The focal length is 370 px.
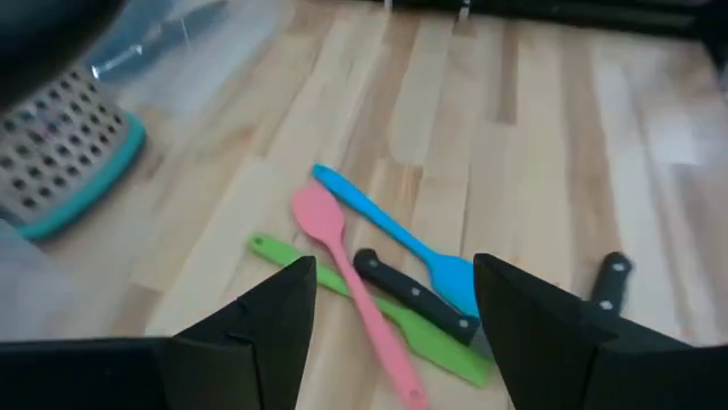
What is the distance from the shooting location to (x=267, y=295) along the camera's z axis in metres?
0.077

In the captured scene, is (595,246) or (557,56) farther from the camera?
(557,56)

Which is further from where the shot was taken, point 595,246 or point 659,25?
point 659,25

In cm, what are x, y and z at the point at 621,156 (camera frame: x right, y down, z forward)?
(26.3, -5.4, 37.7)

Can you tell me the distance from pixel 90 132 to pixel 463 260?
32.7 cm

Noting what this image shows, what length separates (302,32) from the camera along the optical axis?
50.5cm

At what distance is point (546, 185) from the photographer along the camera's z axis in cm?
35.6

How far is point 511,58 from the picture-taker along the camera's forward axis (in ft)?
1.547

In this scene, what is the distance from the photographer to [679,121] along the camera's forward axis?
15.99 inches

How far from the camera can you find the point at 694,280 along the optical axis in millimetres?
299

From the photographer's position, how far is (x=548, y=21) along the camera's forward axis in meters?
0.520

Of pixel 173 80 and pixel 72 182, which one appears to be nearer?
pixel 72 182

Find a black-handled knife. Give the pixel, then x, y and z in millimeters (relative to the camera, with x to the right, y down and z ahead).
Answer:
(415, 297), at (37, 66, 277)

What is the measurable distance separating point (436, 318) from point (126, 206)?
293mm

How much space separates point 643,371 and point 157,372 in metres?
0.061

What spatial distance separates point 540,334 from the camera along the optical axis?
0.243ft

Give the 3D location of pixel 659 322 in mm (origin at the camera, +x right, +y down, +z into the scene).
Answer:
(225, 87, 280)

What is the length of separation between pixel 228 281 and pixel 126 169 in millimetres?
172
